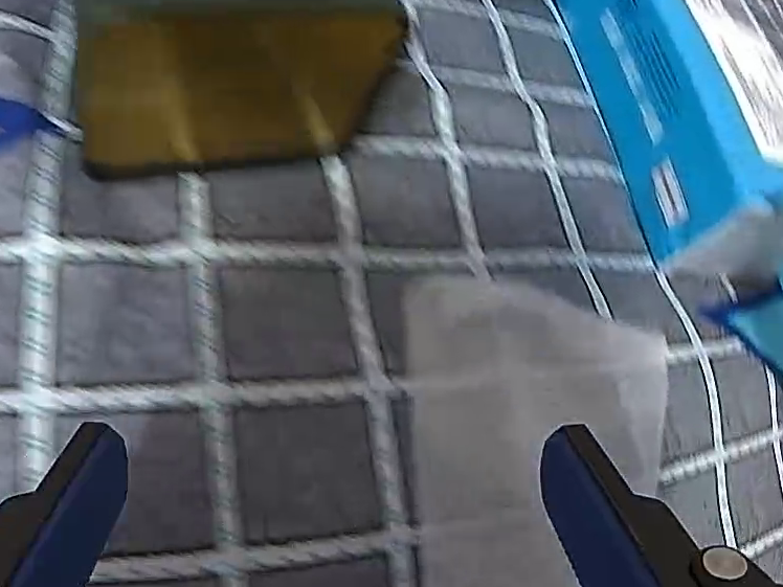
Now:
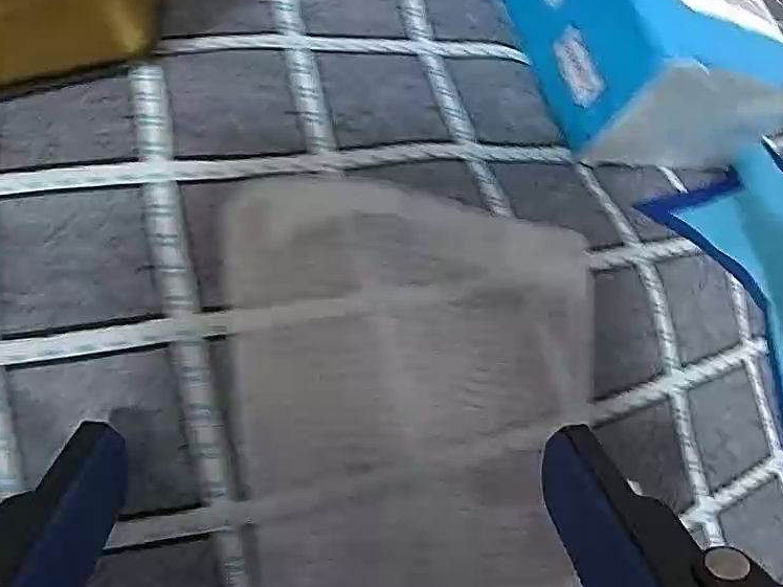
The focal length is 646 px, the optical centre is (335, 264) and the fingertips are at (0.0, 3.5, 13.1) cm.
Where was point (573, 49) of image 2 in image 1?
[667, 179]
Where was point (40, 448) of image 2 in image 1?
[255, 476]
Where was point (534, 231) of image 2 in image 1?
[627, 329]
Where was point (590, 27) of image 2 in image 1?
[683, 163]
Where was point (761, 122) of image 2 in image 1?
out of view
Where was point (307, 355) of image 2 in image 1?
[465, 415]
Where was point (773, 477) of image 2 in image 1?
out of view
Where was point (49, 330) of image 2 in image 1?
[268, 380]
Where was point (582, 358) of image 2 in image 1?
[655, 431]
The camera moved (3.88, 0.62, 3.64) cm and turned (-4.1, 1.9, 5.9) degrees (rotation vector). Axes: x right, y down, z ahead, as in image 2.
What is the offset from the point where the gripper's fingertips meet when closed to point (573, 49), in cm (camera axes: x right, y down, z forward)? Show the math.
Match in image 1: (667, 179)
Lens distortion: too large to triangulate
Depth ≈ 18.0 cm
Right of the camera ≈ 7.2 cm
Down from the camera ≈ -6.6 cm
From the fingertips = (right, down, depth) − fingertips = (7.2, -6.6, 18.0) − (0.0, 3.5, 13.1) = (7.2, -10.1, 4.9) cm
Between the fingers? no
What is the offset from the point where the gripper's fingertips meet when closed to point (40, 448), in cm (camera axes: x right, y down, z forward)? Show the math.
Match in image 1: (255, 476)
Lens distortion: too large to triangulate
Depth ≈ 11.1 cm
Right of the camera ≈ -5.7 cm
Down from the camera ≈ 3.5 cm
From the fingertips = (right, down, depth) − fingertips = (-5.7, 3.5, 11.1) − (0.0, 3.5, 13.1) = (-5.7, 0.0, -2.0) cm
Between the fingers? no
